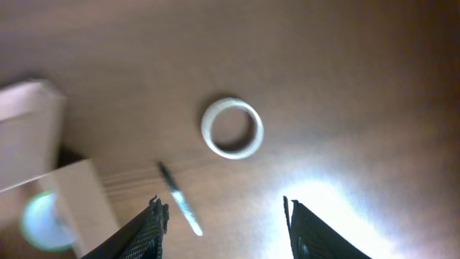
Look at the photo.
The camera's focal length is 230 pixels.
the tape roll @ 226,103 lateral displacement (m; use signs: + is left) = 0.005
the grey pen @ 176,193 lateral displacement (m; use signs: + is left) = 0.085
